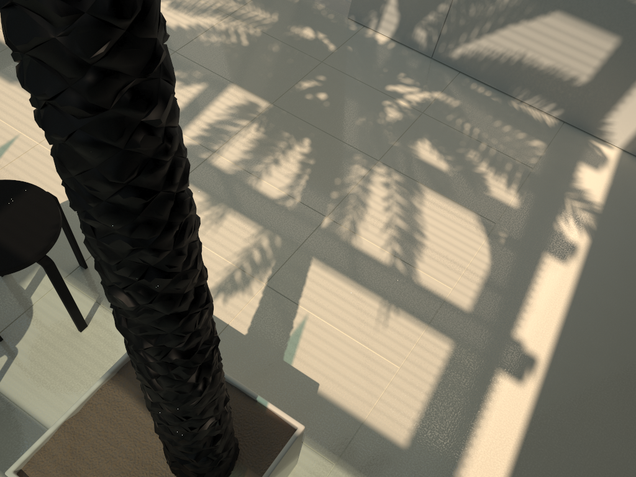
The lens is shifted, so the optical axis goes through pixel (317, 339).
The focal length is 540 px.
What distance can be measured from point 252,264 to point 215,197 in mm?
722

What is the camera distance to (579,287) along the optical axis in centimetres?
420

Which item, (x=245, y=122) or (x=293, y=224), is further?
(x=245, y=122)

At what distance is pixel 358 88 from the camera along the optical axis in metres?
5.13

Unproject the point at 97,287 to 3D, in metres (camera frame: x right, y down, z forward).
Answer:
(-1.53, -0.36, 3.77)

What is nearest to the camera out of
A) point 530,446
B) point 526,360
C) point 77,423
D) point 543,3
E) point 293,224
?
point 77,423

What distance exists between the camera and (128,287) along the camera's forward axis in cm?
122

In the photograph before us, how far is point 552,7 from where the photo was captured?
471cm

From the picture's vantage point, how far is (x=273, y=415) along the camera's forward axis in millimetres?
2772

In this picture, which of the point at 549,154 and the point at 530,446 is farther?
the point at 549,154

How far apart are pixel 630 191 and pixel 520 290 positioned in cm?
168

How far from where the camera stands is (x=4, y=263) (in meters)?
2.89

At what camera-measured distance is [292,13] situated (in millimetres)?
5631

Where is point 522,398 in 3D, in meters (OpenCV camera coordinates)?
(1.39, 0.40, 3.67)

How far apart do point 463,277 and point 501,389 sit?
3.09 ft

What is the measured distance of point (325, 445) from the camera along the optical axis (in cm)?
337

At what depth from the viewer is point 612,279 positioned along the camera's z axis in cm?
427

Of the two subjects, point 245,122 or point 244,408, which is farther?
point 245,122

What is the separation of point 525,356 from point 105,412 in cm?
279

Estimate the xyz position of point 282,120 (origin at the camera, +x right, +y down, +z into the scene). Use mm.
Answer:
(-317, -1945, 4807)

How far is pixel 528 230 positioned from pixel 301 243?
1.88 m

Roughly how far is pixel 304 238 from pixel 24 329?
80.7 inches

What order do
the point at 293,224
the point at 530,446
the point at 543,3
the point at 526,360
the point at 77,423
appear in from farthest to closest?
the point at 543,3 > the point at 293,224 > the point at 526,360 > the point at 530,446 > the point at 77,423
